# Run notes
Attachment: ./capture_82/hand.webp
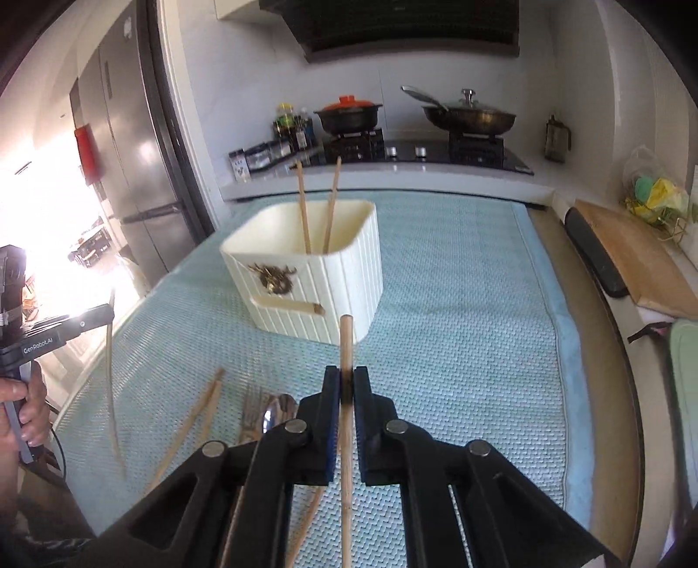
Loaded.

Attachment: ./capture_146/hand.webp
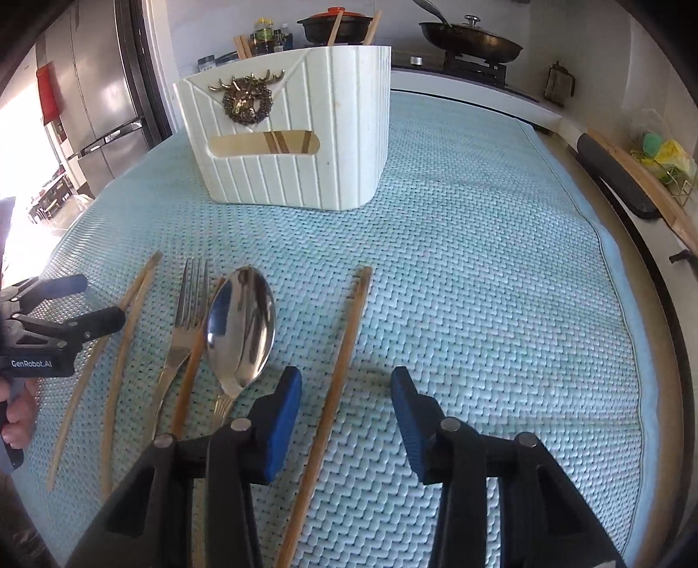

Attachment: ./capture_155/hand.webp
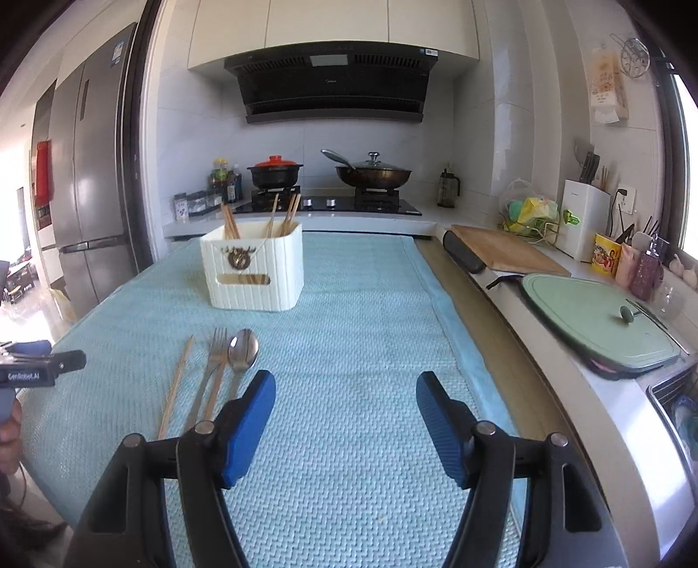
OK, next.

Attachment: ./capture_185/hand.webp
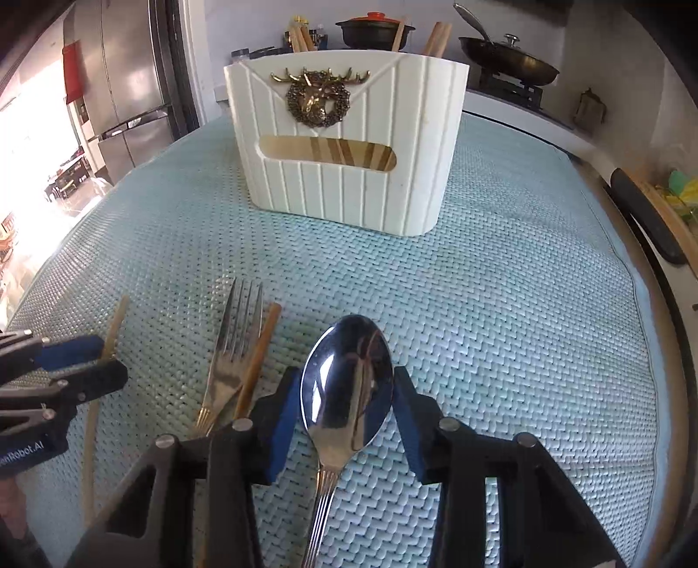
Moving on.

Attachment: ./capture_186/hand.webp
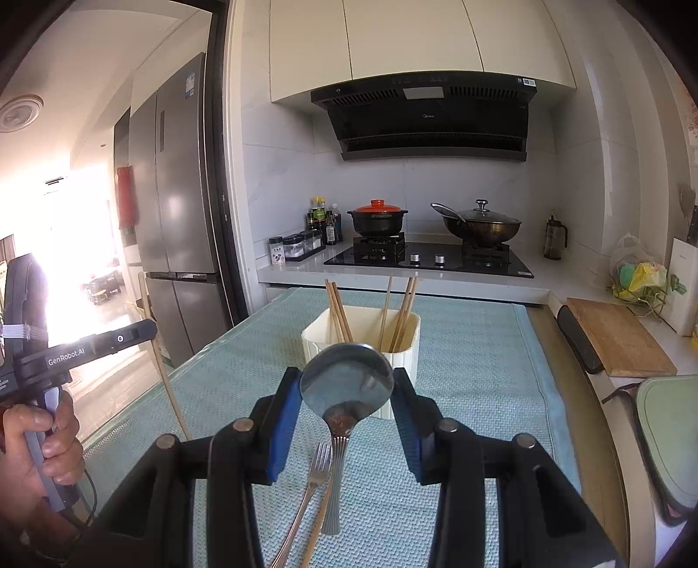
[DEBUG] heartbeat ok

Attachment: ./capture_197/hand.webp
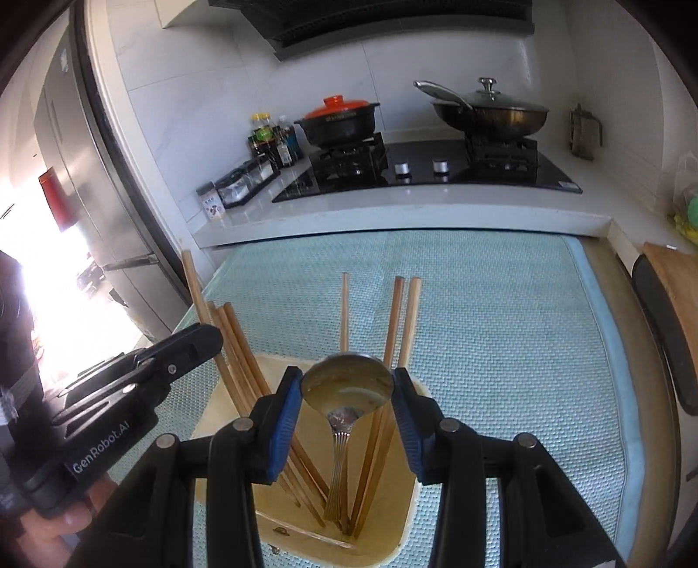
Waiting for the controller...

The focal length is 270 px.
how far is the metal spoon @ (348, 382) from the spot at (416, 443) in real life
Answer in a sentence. From the spot at (416, 443) to the metal spoon @ (348, 382) it is 4.3 centimetres.
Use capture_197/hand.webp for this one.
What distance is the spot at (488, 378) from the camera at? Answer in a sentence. The depth of the spot at (488, 378) is 26.1 centimetres.
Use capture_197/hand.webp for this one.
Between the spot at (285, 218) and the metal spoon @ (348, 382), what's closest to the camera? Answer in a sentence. Checking the spot at (285, 218) against the metal spoon @ (348, 382), the one with less depth is the metal spoon @ (348, 382).
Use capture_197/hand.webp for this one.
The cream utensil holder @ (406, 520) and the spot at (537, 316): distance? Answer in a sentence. The spot at (537, 316) lies at a distance from the cream utensil holder @ (406, 520) of about 31.2 centimetres.
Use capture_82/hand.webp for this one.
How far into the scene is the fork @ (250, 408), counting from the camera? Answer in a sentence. From where the picture was taken, the fork @ (250, 408) is about 26.1 centimetres away.
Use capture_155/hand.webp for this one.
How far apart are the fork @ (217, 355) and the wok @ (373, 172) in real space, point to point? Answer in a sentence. The 3D distance between the fork @ (217, 355) and the wok @ (373, 172) comes to 86.4 centimetres.
